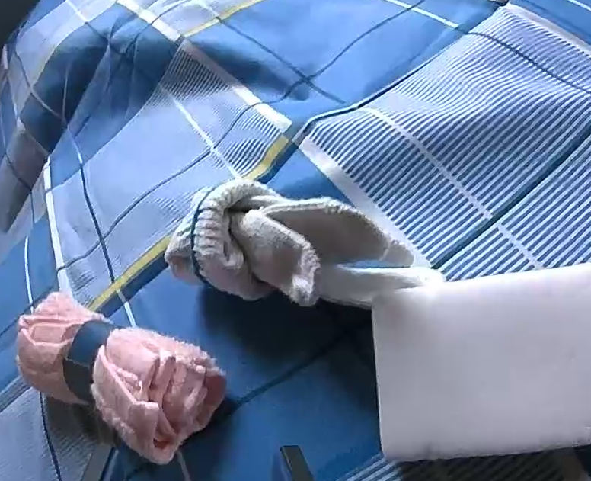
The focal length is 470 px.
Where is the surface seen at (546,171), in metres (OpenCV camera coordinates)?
(0.116, -0.036, 0.192)

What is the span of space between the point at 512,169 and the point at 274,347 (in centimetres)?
13.7

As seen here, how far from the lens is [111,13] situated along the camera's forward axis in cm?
39.7

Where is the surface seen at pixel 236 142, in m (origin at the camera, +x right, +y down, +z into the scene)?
(-0.034, -0.060, 0.283)

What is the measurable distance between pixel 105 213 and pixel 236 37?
6.34 inches

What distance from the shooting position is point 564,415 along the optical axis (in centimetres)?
12.2

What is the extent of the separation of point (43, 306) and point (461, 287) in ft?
0.689

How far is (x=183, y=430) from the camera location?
0.181 m

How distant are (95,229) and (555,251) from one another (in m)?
0.277

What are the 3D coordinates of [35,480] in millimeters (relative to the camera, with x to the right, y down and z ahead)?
(-147, 135, 212)

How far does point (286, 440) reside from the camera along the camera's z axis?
0.176 metres

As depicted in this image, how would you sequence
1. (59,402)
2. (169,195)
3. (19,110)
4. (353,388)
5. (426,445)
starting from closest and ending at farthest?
(426,445) → (353,388) → (59,402) → (169,195) → (19,110)

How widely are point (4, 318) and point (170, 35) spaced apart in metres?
0.260

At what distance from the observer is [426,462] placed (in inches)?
5.93

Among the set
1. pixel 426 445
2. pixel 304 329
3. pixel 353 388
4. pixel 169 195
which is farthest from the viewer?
pixel 169 195

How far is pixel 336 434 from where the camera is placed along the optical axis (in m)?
0.170

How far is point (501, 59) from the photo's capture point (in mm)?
232

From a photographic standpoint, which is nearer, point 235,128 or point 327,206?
point 327,206

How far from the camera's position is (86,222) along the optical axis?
313mm

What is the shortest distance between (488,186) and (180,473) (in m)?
0.189

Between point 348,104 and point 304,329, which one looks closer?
point 304,329

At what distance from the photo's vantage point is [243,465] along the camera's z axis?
17.6 centimetres

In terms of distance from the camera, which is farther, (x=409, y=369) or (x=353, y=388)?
(x=353, y=388)
